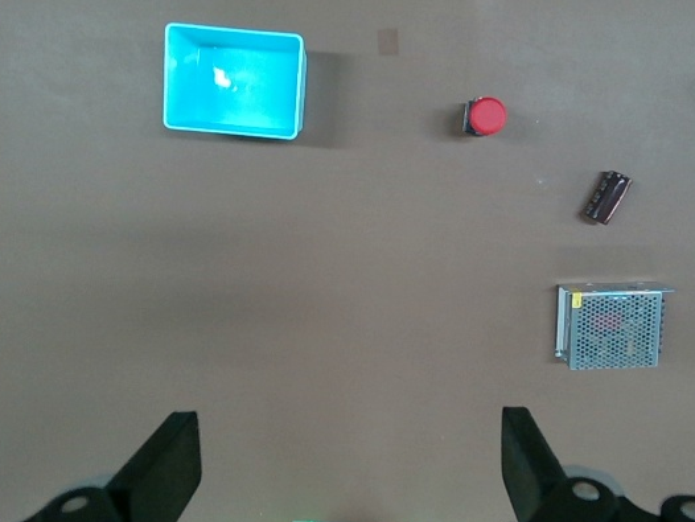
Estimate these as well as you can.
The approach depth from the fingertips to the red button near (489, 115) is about 384 mm.
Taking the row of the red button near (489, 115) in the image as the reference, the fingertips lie below it.
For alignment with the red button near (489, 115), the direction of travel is right.
